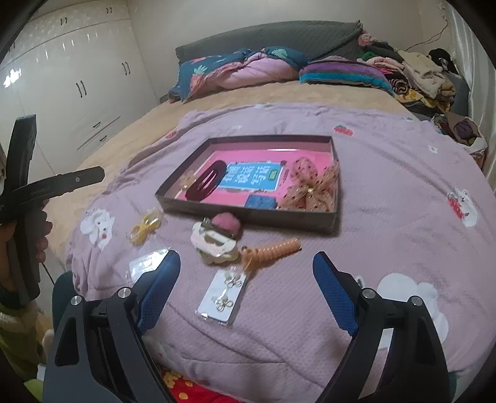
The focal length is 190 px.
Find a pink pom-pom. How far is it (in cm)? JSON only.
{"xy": [226, 221], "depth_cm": 25.6}
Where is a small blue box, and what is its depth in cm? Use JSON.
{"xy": [255, 202], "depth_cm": 27.2}
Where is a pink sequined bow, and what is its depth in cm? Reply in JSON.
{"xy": [312, 192], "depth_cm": 26.9}
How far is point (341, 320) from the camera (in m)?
0.068
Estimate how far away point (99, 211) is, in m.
0.391
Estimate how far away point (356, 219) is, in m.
0.239
